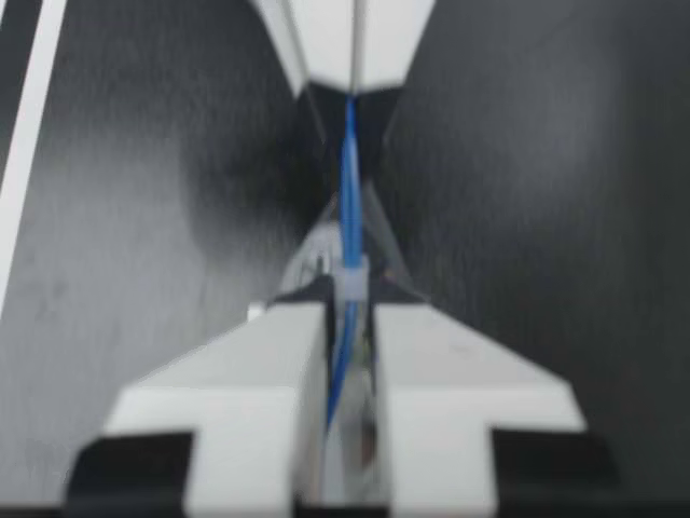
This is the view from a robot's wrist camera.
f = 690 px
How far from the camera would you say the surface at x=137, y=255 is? 310 millimeters
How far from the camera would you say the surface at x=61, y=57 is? 331 millimeters
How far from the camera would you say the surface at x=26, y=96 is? 324 millimeters
